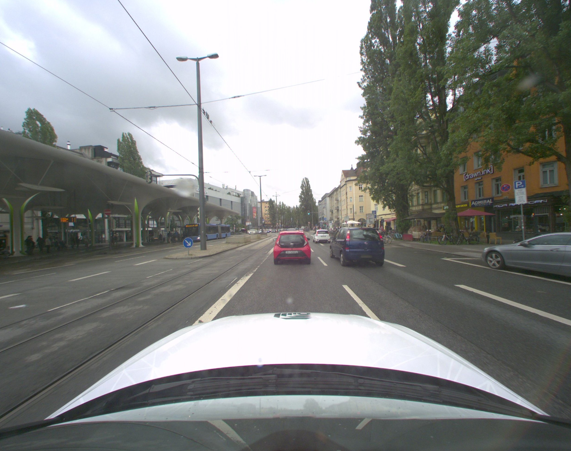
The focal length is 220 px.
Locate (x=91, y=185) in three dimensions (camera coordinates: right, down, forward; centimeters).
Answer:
(-2001, -405, 2344)

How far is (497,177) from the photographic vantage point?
22126 millimetres

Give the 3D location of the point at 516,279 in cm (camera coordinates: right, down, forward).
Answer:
(666, 154, 631)

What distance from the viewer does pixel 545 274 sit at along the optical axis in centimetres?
685

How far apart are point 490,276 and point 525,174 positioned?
17920mm

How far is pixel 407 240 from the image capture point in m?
23.3

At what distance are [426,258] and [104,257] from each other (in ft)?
70.6

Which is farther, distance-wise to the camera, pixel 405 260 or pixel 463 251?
pixel 463 251

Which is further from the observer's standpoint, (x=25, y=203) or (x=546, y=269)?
(x=25, y=203)

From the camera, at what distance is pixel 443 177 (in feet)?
58.5

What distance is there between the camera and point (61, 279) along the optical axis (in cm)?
778

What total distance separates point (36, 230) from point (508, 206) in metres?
72.8

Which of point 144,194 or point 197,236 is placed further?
point 197,236

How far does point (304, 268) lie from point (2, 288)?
30.5 ft

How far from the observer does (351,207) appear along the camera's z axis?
253ft

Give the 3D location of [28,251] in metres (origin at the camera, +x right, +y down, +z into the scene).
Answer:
(-23.46, 2.35, 20.77)

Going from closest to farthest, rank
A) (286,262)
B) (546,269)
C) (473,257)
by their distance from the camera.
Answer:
(546,269) < (286,262) < (473,257)

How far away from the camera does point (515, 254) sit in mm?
7237

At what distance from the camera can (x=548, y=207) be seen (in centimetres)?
1620

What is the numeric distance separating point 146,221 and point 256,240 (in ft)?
87.5

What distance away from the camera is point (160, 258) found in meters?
12.9

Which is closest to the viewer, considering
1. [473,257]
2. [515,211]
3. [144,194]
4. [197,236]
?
[473,257]

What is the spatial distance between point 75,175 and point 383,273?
27.6 metres
